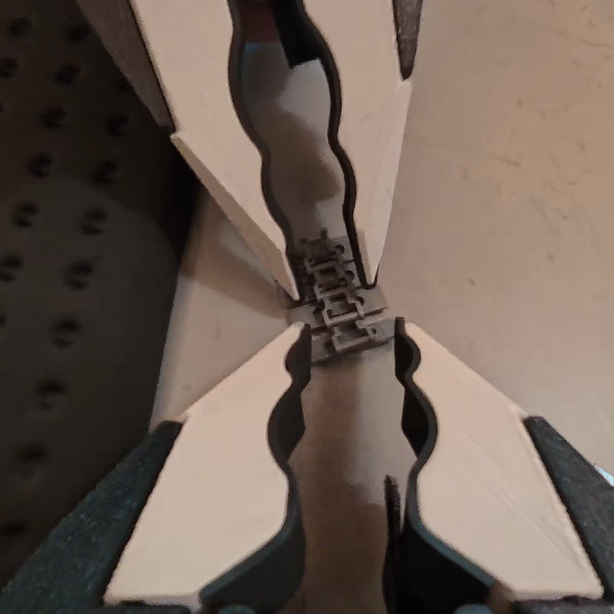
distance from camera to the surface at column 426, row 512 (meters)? I'd estimate 0.068 meters.
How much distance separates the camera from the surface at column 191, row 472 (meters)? Estimated at 0.081 meters.
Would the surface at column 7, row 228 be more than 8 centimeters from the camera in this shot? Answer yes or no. Yes.
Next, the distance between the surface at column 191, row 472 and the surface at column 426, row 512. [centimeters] Straight line: 4.2 centimeters.
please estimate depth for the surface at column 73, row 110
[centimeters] I'd estimate 20.2 centimeters.
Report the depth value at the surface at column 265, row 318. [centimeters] 18.4 centimeters, roughly.
